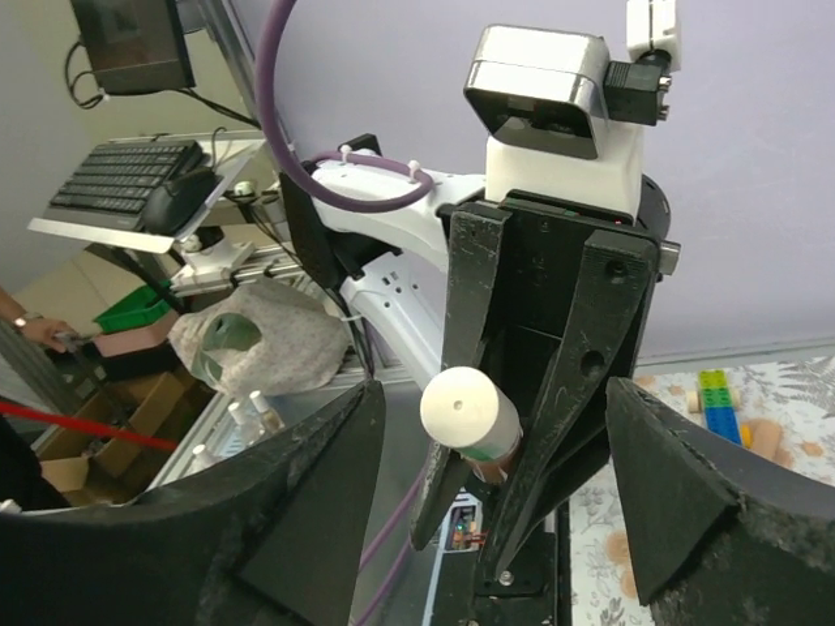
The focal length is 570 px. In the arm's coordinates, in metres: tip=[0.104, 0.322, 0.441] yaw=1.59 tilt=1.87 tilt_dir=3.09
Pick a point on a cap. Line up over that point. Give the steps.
Cap: at (465, 408)
Where the gripper would land: (503, 419)
Gap right in the image ≈ -0.010 m
Gap up in the image ≈ 0.003 m
Image right, in the arm's axes = (cos(yaw), sin(yaw)) = (cos(1.59), sin(1.59)) = (-0.019, 1.000)
Image up, in the arm's axes = (-sin(yaw), cos(yaw)) = (-1.000, -0.019)
Move = gap right × image right + gap up × image up = -0.010 × (-0.019, 1.000) + 0.003 × (-1.000, -0.019) = (-0.003, -0.010) m
New position = tip + move = (0.104, 0.322) + (-0.003, -0.010) = (0.101, 0.312) m
Length of the move = √((-0.003)² + (-0.010)²) = 0.010 m
Lined up already (within 0.02 m)? 0.010 < 0.02, so yes
